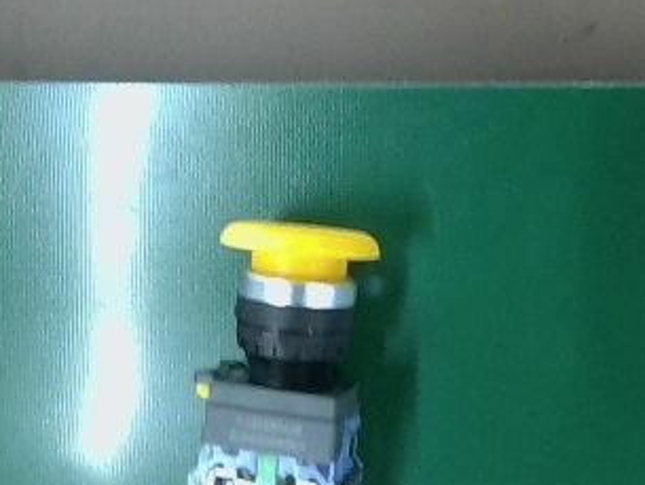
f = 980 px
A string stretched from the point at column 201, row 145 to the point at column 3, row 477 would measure 108 mm.
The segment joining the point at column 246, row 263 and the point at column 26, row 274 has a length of 63 mm.
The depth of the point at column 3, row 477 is 284 mm.
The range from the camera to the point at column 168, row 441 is 274 mm.
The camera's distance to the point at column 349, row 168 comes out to 264 mm.
